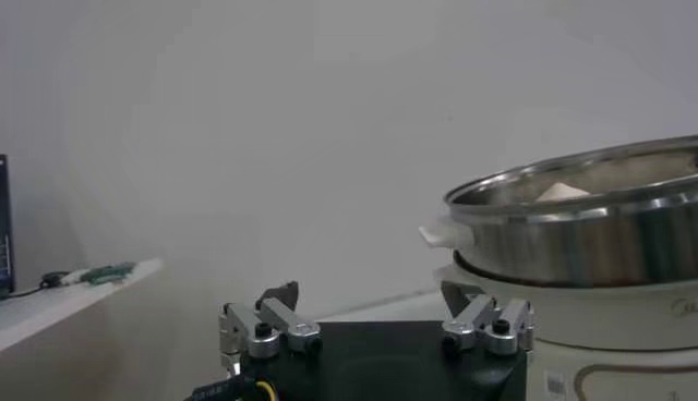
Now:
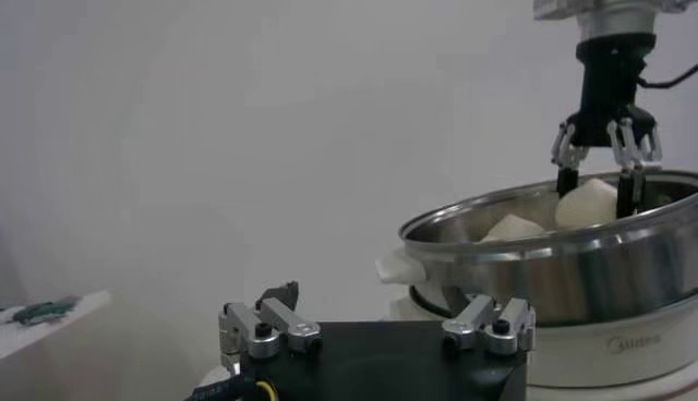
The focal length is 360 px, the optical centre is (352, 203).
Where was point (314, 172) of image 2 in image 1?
[353, 146]
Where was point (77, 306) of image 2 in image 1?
[135, 270]
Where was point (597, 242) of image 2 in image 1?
[658, 201]
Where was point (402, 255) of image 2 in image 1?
[449, 220]
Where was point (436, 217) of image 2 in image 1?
[482, 186]
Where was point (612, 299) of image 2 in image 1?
[674, 260]
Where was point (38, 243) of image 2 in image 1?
[97, 214]
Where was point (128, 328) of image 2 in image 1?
[177, 295]
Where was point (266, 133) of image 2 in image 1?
[305, 107]
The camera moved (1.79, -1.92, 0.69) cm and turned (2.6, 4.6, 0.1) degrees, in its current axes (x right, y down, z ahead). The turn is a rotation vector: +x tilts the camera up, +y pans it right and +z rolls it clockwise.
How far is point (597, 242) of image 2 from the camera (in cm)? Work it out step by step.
Same point in image 1: (658, 201)
Lens distortion: small
Without the rotation = (658, 201) rotated by (-2.6, -4.6, -0.1) degrees = (612, 216)
Parallax in y = 216 - 242 = -26 px
Pixels from centre = 216 - 203 = 13 px
Depth = (focal length * move down - pixels from centre * move ahead) / parallax = (360 * (-1.92) - 13 * 0.69) / (-26) = (-691.2 - 8.97) / (-26) = -700.17 / (-26) = 26.9 cm
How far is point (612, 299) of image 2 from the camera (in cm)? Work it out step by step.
Same point in image 1: (674, 260)
Lens distortion: small
Without the rotation = (674, 260) rotated by (-2.6, -4.6, -0.1) degrees = (628, 272)
Parallax in y = 272 - 299 = -27 px
Pixels from centre = 272 - 203 = 69 px
Depth = (focal length * move down - pixels from centre * move ahead) / parallax = (360 * (-1.92) - 69 * 0.69) / (-27) = (-691.2 - 47.61) / (-27) = -738.81 / (-27) = 27.4 cm
